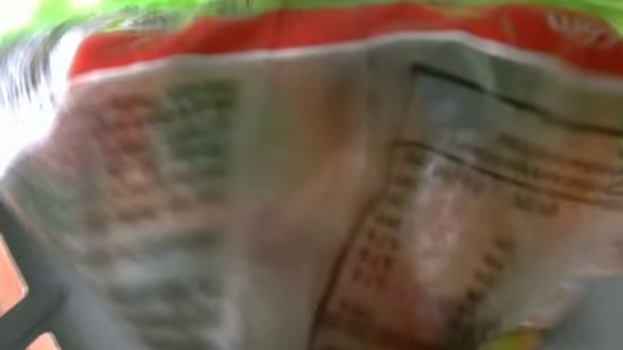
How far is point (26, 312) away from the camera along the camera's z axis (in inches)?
4.43

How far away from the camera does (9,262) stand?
4.29 inches

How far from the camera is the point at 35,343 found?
114mm

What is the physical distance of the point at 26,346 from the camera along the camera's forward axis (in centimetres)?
11.3

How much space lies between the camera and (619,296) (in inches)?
4.19

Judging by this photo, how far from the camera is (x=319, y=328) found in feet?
0.239

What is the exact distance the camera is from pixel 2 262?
10.8cm

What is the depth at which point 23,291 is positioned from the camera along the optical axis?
11.2 centimetres

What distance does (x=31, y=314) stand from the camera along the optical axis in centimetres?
11.3
